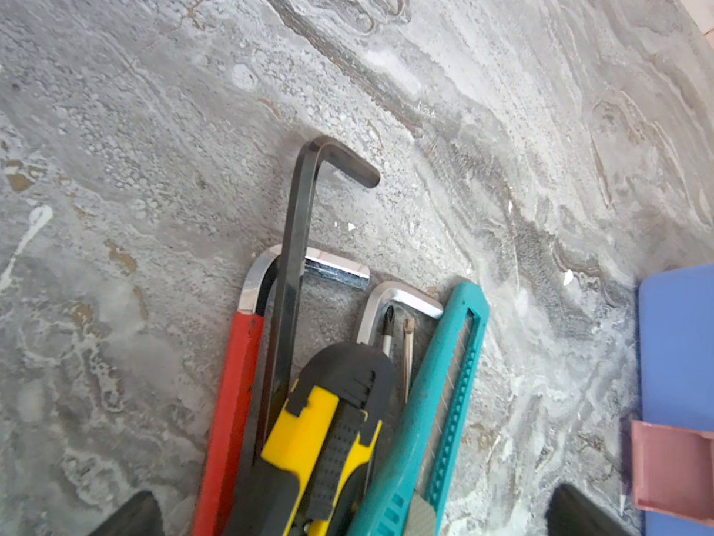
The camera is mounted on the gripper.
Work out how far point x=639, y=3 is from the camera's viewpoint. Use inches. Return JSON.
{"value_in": 15.1}
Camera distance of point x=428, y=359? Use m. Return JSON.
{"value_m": 0.169}
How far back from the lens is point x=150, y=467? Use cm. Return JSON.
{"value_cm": 12.4}
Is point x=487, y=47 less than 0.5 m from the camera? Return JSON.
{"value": true}
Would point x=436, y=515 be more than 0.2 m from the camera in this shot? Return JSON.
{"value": false}
